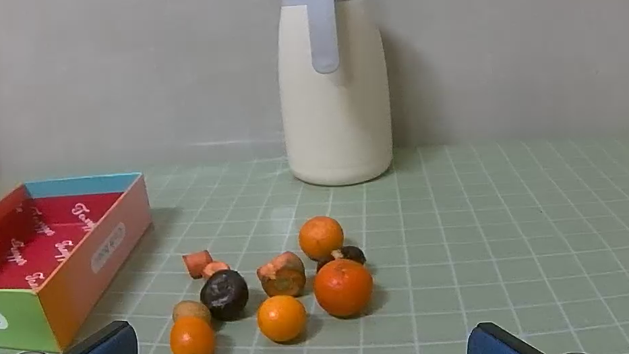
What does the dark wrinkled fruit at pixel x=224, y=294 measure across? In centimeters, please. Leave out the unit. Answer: 3.3
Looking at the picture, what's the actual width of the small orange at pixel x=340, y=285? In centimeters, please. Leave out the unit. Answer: 4.1
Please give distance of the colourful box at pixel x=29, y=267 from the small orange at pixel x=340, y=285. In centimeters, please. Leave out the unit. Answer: 33.1
